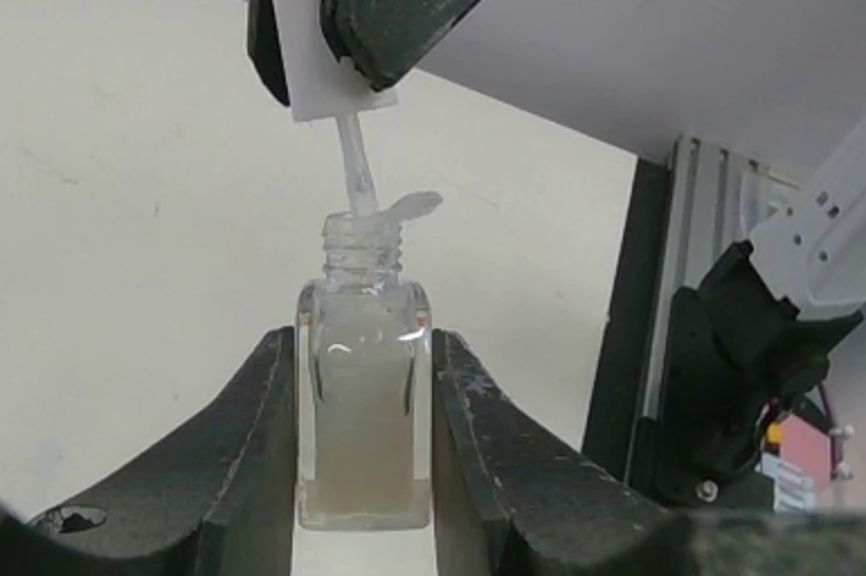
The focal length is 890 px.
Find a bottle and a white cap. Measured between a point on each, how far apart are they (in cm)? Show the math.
Bottle: pixel (363, 320), depth: about 12.9 cm
White cap: pixel (329, 88), depth: about 13.1 cm
Gap in the image plane: about 3.5 cm
Depth gap = 13.1 - 12.9 = 0.2 cm
Total distance = sqrt(gap in the image plane^2 + depth gap^2) = sqrt(3.5^2 + 0.2^2) = 3.5 cm
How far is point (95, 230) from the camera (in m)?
0.630
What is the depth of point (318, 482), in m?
0.131
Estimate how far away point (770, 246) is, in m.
0.530
